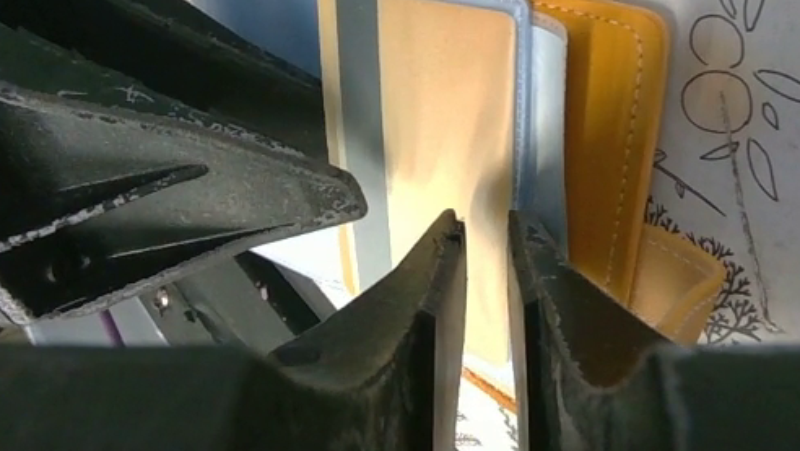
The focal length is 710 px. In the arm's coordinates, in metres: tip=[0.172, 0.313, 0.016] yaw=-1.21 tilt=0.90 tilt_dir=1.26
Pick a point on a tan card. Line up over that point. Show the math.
Tan card: at (441, 121)
Spot straight below the gripper: (487, 224)
Offset right in the picture ≈ -0.011 m
Offset up in the picture ≈ 0.021 m
Picture right, in the arm's axes = (cos(yaw), sin(yaw)) = (cos(-1.21), sin(-1.21)) = (0.353, -0.936)
Picture up, in the arm's axes = (-sin(yaw), cos(yaw)) = (0.936, 0.353)
Move = offset right * picture right + offset up * picture up = -0.011 * (0.353, -0.936) + 0.021 * (0.936, 0.353) = (0.016, 0.018) m
Goal = tip + move = (0.172, 0.313) + (0.016, 0.018) = (0.188, 0.331) m
Distance to move = sqrt(0.016^2 + 0.018^2) = 0.024 m
Lined up already (within 0.02 m)? 0.024 >= 0.02, so no
